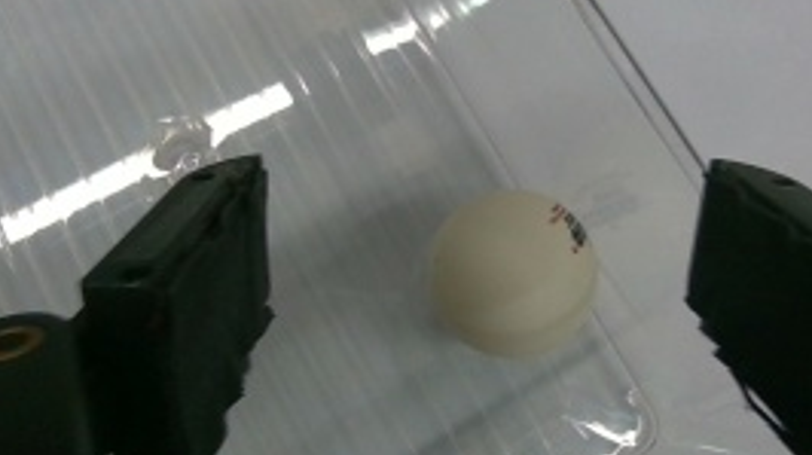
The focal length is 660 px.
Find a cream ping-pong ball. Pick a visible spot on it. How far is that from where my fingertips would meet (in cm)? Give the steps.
Where the fingertips would meet: at (481, 218), depth ≈ 11.2 cm
Cream ping-pong ball: at (523, 297), depth ≈ 15.1 cm
Forward = object depth - fingertip depth = 15.1 - 11.2 = 3.9 cm
Right of the fingertips ≈ 1.3 cm
Down from the fingertips ≈ 2.0 cm
Total distance = √(forward² + right² + down²) = √(3.9² + 1.3² + 2.0²) = 4.6 cm
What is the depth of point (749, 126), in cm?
20.1
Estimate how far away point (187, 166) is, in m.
0.179
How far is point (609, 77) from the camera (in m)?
0.199
